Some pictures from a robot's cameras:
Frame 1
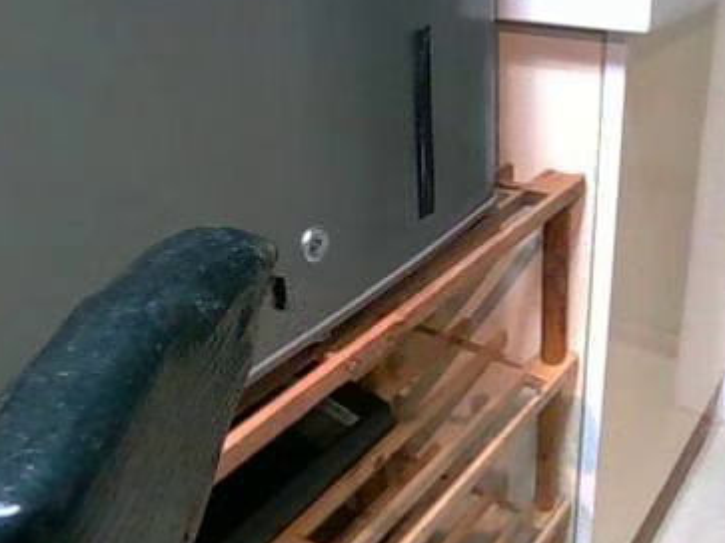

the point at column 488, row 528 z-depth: 80.4 cm
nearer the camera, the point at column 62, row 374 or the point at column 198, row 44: The point at column 62, row 374
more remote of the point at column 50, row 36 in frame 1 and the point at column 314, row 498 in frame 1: The point at column 314, row 498 in frame 1
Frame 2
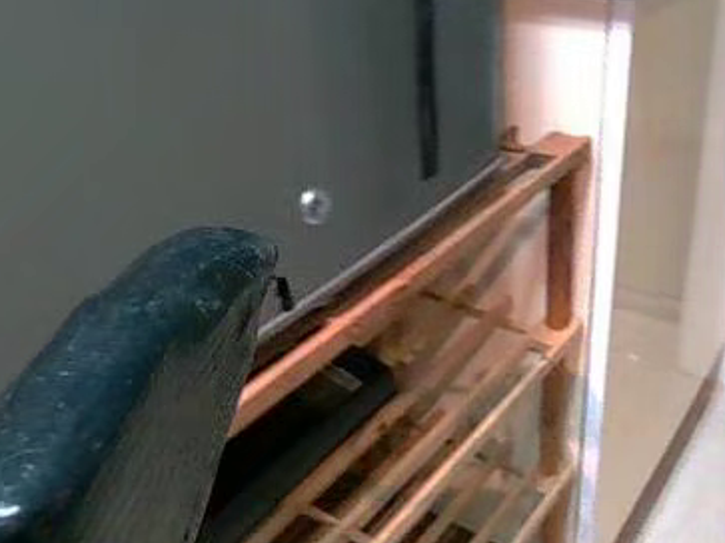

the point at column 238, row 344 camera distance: 9.3 cm
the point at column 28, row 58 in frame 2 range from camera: 30.7 cm
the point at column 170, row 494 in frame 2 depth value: 7.6 cm
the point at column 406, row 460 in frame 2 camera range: 59.5 cm
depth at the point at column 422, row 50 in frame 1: 49.3 cm
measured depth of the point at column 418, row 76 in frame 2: 49.7 cm
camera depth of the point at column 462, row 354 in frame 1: 72.7 cm
